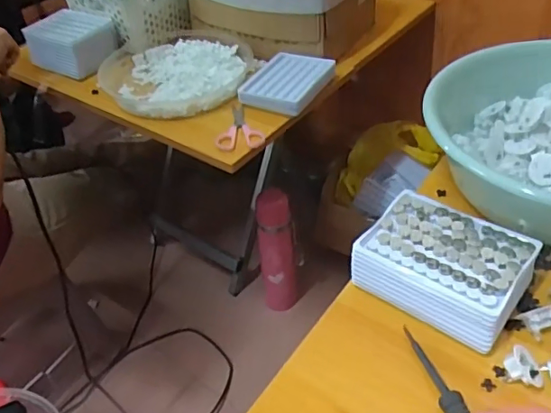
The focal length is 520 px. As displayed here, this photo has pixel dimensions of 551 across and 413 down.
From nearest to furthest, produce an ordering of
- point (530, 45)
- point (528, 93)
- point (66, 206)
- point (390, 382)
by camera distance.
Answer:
point (390, 382) < point (530, 45) < point (528, 93) < point (66, 206)

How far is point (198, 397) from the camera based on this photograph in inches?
35.69

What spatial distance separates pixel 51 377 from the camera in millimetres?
854

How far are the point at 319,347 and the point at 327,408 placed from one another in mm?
49

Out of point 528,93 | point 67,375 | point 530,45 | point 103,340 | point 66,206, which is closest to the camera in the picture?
point 530,45

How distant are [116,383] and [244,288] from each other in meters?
0.300

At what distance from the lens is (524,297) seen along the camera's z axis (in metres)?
0.459

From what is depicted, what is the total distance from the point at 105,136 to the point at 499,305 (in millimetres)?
1156

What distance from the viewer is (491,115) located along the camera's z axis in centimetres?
58.5

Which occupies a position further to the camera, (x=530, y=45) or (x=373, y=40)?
(x=373, y=40)

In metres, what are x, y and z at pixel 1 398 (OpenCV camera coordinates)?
(-0.339, 0.237, 0.634)

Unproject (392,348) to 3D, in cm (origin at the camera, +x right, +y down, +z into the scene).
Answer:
(9.6, 11.7, 43.2)

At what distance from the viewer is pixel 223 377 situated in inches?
37.33

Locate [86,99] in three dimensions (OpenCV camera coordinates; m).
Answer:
(-0.280, -0.158, 0.762)

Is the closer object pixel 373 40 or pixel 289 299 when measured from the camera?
pixel 373 40

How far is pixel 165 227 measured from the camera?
113.4 cm

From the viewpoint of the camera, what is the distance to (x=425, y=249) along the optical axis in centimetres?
44.4

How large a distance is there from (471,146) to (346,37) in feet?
0.973

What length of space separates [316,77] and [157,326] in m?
0.605

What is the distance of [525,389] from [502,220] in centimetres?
17.9

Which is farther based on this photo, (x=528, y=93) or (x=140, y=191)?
(x=140, y=191)

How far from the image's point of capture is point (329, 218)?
3.478ft

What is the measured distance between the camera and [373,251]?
0.455m
